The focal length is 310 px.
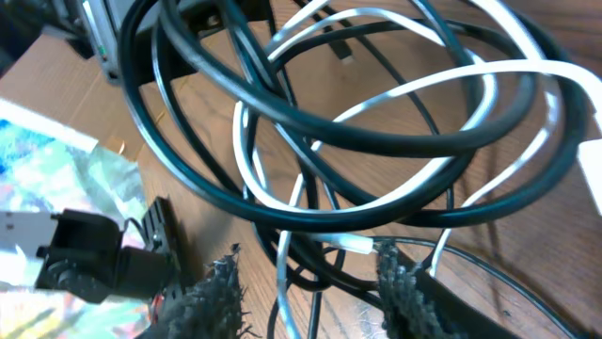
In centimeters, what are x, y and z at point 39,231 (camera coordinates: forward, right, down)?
(32.1, -27.4, 6.7)

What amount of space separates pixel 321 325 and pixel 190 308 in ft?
0.731

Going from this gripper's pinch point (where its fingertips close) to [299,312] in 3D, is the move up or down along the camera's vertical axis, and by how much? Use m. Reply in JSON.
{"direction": "down", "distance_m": 0.096}

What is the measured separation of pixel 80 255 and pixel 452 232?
0.373 metres

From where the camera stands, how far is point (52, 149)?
0.772 meters

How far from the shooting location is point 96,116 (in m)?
0.783

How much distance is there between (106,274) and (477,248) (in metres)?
0.379

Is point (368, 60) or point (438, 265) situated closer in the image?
point (438, 265)

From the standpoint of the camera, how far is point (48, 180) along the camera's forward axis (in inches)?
31.07

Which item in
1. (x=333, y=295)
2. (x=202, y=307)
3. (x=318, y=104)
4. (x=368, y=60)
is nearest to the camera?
(x=202, y=307)

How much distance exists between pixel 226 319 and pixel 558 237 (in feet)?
0.651

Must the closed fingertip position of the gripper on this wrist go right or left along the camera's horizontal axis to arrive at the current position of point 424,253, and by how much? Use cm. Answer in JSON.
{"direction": "right", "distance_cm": 9.4}

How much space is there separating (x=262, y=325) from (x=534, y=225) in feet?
0.799

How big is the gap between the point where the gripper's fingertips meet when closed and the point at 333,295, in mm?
185

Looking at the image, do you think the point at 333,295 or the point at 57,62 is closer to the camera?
the point at 333,295

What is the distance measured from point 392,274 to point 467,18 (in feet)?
0.996

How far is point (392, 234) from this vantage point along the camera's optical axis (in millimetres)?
250

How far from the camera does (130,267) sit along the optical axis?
0.374 metres

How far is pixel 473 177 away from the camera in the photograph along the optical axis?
0.226m

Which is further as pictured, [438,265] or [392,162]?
[392,162]

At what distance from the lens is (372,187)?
0.282 metres

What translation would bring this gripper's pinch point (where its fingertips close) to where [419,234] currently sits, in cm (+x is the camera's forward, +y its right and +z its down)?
(14.0, 9.3, 1.7)

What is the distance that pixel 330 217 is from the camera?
0.074 metres

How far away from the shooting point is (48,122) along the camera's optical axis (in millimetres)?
735

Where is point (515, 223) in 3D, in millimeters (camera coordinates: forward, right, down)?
(196, 141, 36)

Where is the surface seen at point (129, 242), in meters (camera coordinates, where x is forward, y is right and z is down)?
(0.511, -0.285, 0.125)

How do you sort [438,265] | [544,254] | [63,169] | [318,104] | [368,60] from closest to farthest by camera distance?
[544,254] < [438,265] < [368,60] < [318,104] < [63,169]
